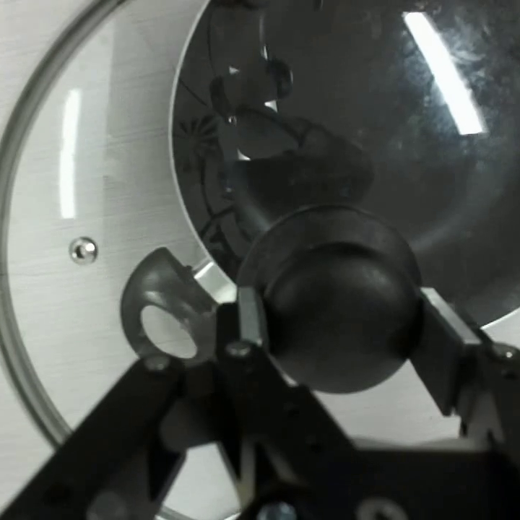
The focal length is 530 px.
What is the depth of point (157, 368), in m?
0.12
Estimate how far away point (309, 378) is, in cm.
16.3
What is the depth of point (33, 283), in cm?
44.1
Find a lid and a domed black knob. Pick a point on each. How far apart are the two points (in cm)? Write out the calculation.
Lid: pixel (342, 134), depth ≈ 20.8 cm
Domed black knob: pixel (330, 266), depth ≈ 15.7 cm
Offset in the image plane ≈ 5.3 cm
Depth offset = 20.8 − 15.7 = 5.1 cm
Straight-line distance = √(offset in the image plane² + depth offset²) = √(5.3² + 5.1²) = 7.4 cm
